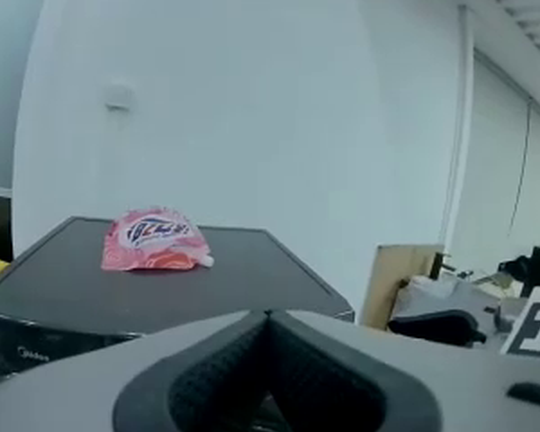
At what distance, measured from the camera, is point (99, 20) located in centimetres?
76.5

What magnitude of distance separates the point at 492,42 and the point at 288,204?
2.251 metres

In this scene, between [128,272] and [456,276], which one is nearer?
[128,272]

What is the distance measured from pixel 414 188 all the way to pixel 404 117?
16.48 inches

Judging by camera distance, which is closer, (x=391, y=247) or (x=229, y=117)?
(x=229, y=117)

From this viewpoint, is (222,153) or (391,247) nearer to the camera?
(222,153)

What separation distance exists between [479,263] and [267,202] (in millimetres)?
2486

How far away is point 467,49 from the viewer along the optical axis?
142.8cm

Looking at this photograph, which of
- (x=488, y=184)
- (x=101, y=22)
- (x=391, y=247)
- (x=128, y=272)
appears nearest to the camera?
(x=128, y=272)

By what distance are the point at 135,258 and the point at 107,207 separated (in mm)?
596

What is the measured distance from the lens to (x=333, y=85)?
3.784 ft

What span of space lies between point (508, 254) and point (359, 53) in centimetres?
311.3

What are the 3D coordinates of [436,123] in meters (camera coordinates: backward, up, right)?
(-1.456, 0.553, 1.032)

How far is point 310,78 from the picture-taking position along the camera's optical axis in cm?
110.6

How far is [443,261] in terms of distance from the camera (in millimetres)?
1585

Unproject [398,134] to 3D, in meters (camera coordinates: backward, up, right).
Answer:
(-1.355, 0.438, 0.706)

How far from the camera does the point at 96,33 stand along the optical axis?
77.5 cm

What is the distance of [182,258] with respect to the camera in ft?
1.719

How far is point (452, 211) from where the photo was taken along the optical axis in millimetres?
1629

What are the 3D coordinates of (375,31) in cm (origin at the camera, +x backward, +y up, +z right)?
(-116.4, 94.8, 55.4)

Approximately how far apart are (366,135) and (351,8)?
2.167 feet

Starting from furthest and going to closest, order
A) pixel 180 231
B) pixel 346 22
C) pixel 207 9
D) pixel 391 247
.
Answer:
pixel 391 247, pixel 346 22, pixel 207 9, pixel 180 231

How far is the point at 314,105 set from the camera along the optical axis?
1142 millimetres
